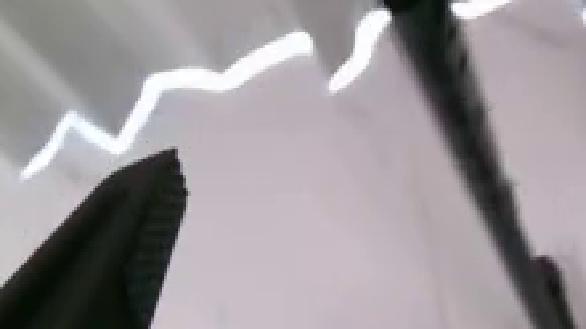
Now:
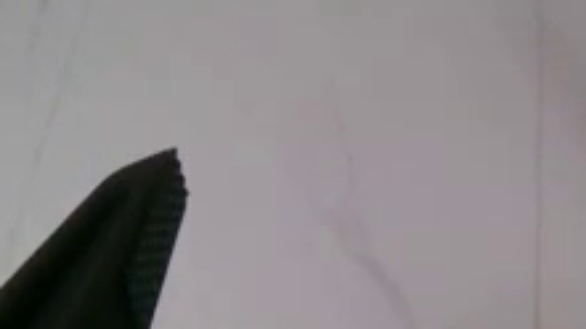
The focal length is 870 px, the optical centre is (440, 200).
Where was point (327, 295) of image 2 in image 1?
out of view
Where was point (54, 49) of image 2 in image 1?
out of view
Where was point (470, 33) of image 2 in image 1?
[355, 233]
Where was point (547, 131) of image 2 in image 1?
out of view
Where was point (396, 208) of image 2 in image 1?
out of view
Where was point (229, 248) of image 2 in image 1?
out of view
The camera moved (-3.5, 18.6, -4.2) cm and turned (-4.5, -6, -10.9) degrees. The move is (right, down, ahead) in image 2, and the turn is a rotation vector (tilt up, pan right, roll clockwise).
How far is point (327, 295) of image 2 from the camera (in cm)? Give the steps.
Same point in image 1: out of view, so can't triangulate
Depth ≈ 113.1 cm
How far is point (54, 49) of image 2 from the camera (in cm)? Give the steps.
Same point in image 1: out of view, so can't triangulate
Depth ≈ 145.3 cm
